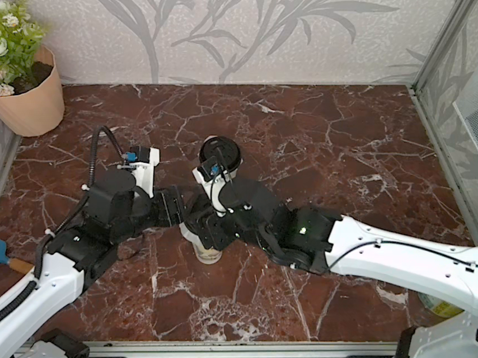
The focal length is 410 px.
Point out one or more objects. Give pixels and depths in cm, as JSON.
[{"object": "potted white flower plant", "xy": [18, 75], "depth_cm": 104.2}]
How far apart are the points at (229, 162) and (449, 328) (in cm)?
45.4
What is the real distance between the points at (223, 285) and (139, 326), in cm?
18.6
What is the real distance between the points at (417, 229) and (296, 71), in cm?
54.0
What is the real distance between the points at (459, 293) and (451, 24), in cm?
85.2
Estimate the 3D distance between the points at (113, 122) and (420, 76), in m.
0.915
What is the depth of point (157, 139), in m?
1.115
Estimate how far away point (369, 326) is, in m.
0.811
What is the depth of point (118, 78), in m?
1.260
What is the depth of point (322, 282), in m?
0.871
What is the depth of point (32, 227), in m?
0.948
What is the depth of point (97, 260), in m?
0.585
